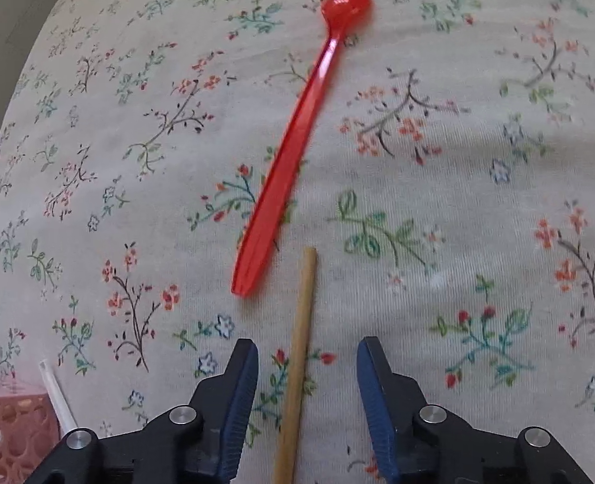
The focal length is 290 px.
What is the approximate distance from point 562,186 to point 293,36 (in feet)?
0.51

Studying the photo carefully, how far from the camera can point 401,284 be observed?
0.388 ft

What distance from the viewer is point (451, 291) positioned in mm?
111

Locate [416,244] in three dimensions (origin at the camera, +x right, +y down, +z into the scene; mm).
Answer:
(44, 1, 120)

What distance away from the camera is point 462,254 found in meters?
0.11

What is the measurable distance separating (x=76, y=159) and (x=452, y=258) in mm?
230

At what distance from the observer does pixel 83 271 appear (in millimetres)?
166

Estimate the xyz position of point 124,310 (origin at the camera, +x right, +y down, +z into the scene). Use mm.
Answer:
(-88, 34, 152)

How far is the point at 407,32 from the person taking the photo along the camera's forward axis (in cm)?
14.2

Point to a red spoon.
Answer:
[302, 122]

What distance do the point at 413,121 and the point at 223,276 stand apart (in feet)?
0.34

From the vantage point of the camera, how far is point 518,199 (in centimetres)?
11.1

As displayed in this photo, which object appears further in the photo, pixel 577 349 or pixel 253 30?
pixel 253 30

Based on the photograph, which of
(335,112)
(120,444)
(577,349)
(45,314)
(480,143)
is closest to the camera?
(120,444)

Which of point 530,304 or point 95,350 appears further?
point 95,350

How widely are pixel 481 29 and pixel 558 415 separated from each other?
183mm

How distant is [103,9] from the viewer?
24.2cm

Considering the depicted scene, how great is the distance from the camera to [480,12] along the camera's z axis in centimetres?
13.4
